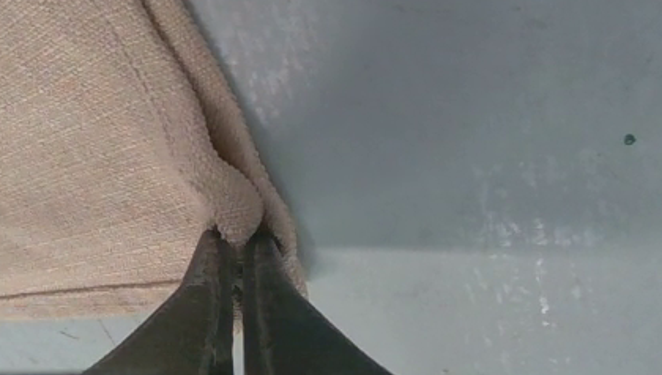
> depth check: point [11, 342] vs point [153, 103], which is farther
point [11, 342]
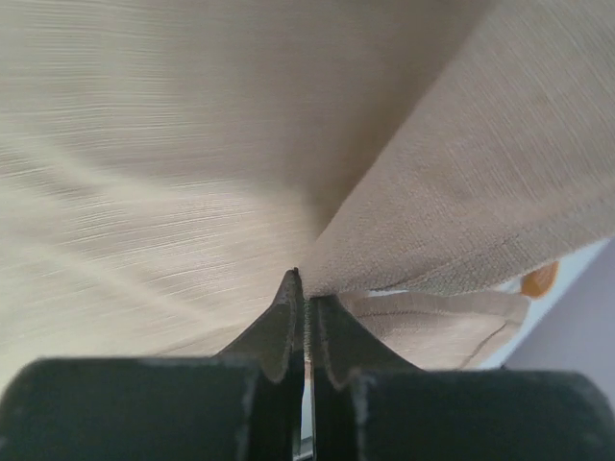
> depth check: point [405, 19] vs point [314, 310], which is farther
point [405, 19]
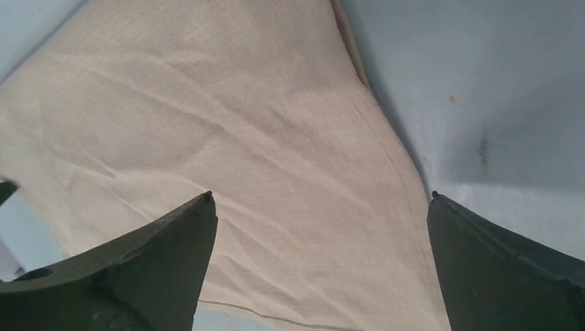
> depth check: point [306, 79] vs point [81, 30], which is farther
point [81, 30]
